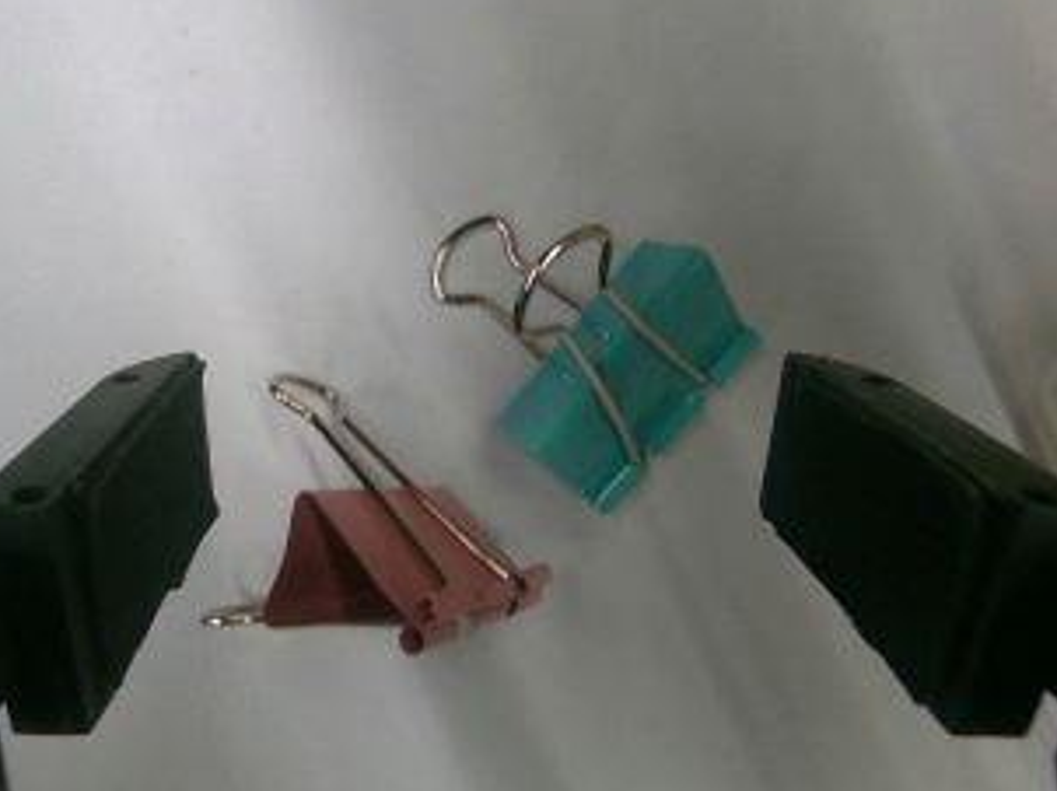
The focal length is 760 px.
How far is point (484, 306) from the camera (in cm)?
14.0
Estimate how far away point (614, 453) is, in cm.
12.9
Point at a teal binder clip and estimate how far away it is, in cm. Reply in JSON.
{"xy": [656, 344], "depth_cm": 12.1}
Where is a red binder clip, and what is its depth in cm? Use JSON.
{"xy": [393, 561], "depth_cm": 10.3}
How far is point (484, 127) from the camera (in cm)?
13.9
